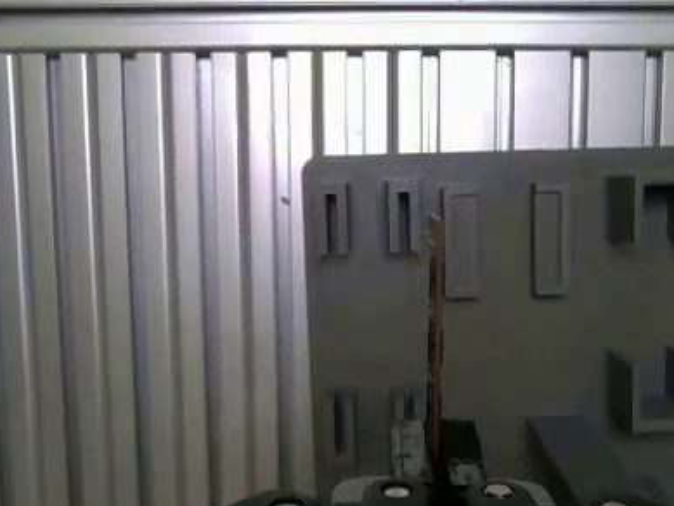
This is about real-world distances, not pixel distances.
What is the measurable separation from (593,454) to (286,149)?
21.5cm

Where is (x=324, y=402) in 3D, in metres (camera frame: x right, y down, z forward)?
(-0.006, 0.079, 0.361)

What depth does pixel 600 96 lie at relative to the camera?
1.160ft

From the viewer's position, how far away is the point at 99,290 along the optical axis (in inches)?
14.95

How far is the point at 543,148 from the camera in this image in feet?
1.170

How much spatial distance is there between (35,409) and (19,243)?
9.3 cm

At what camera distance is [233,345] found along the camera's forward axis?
37.7cm

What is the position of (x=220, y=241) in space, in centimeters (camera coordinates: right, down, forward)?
(-6.2, -0.6, 37.2)

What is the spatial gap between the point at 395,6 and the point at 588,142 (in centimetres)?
12.4

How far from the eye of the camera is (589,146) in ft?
1.164

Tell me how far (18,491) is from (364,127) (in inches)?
10.98

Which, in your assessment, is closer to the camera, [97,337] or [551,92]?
[551,92]

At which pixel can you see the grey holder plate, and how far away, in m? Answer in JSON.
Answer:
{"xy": [515, 321], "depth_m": 0.359}

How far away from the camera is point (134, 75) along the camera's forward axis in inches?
14.57

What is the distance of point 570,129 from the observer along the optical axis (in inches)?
14.03

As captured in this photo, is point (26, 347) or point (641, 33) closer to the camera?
point (641, 33)

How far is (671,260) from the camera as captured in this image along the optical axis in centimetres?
35.3

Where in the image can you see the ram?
[432,337]
